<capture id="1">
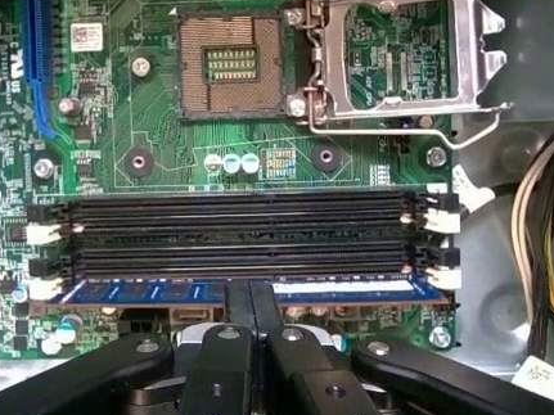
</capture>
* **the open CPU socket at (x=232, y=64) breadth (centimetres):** 3.9
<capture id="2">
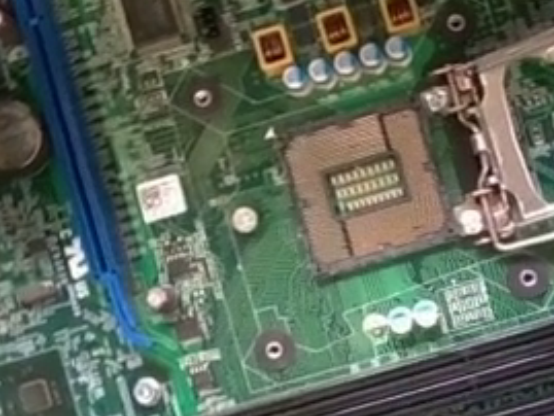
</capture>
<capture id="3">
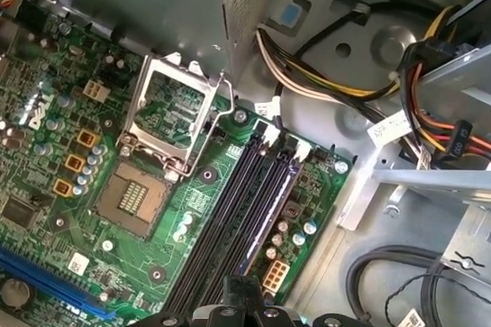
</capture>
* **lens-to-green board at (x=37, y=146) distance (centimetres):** 23.0
